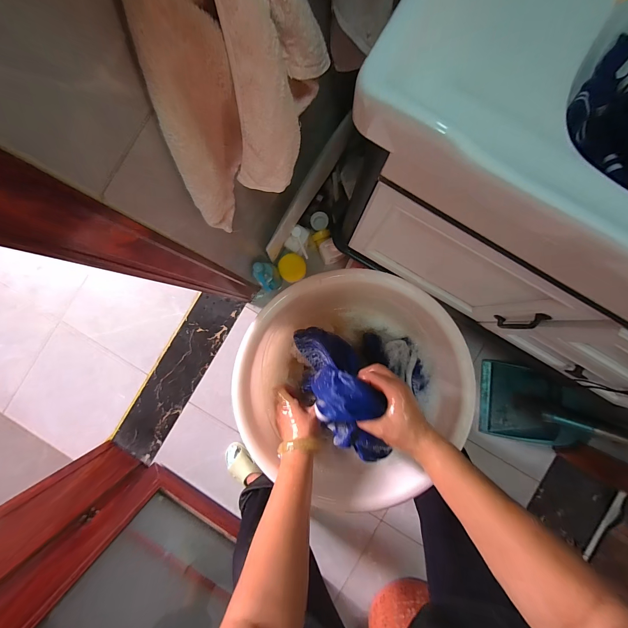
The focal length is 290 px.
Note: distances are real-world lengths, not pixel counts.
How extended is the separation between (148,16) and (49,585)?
91.0cm

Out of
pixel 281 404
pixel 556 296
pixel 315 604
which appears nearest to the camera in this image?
pixel 556 296

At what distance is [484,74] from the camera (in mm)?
253

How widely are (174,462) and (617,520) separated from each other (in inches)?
56.87

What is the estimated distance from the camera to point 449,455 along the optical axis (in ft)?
1.10

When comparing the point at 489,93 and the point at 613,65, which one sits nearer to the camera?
the point at 489,93

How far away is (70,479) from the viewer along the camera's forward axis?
805 millimetres

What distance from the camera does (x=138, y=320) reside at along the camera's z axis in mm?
1024

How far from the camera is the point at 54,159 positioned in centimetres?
20.3

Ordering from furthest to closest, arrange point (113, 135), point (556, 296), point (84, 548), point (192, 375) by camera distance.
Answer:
point (192, 375) > point (84, 548) > point (556, 296) > point (113, 135)

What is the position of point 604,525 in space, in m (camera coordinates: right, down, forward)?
(0.919, 0.669, 0.946)

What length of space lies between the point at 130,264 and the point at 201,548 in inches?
39.99

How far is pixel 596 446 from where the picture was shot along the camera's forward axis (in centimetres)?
85.8

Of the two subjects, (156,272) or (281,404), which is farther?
(281,404)

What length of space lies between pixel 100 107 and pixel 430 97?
26.3cm

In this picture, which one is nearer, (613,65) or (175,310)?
(613,65)

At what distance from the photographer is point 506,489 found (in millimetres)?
986

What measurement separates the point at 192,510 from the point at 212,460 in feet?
0.49

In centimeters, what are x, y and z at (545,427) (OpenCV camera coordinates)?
(70.6, 34.7, 90.2)

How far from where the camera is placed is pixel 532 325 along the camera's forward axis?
1.535 feet

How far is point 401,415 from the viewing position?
352 millimetres

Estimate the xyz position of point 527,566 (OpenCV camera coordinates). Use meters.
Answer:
(0.200, 0.237, 0.279)

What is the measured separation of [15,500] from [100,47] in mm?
985
